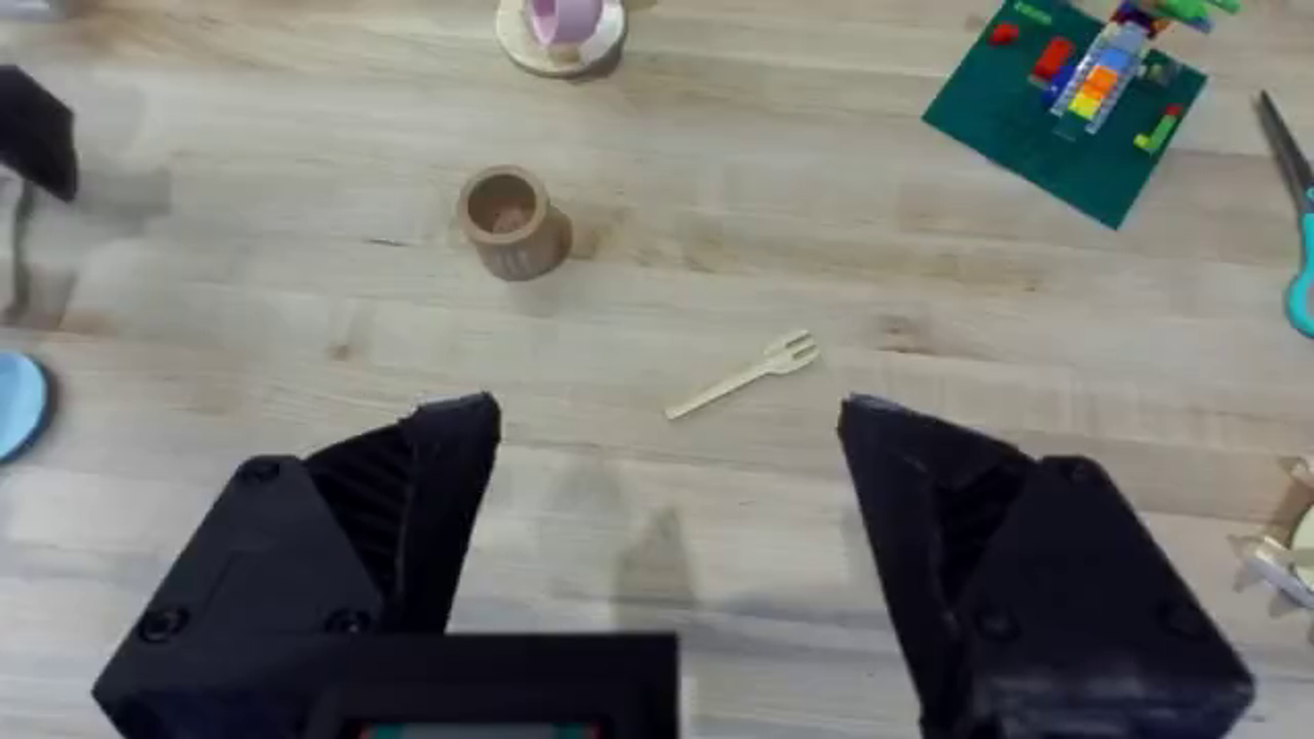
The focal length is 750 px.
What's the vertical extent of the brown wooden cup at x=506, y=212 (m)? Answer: Approx. 0.057 m.
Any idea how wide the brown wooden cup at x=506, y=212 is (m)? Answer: Approx. 0.053 m.
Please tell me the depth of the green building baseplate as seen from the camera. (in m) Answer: Approx. 0.565 m.
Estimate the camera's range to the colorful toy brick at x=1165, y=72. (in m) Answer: Approx. 0.569 m.
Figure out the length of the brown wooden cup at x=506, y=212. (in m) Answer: Approx. 0.076 m.
